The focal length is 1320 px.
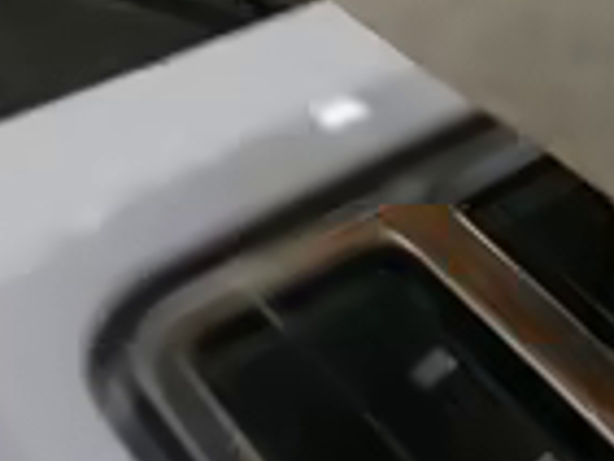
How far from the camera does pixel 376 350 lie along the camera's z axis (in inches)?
7.98

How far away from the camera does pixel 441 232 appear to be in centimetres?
20.6

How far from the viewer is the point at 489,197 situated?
8.27 inches

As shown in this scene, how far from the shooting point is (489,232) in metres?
0.205

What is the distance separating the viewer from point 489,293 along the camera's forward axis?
0.644 ft

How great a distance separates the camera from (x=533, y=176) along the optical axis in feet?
0.701

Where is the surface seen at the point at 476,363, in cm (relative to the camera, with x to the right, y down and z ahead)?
(2.5, 2.0, 19.4)

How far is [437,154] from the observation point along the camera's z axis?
0.217 m

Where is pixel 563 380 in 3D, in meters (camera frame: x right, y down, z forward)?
(0.036, 0.021, 0.184)

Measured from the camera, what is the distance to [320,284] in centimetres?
20.5

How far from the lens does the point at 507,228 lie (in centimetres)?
20.7
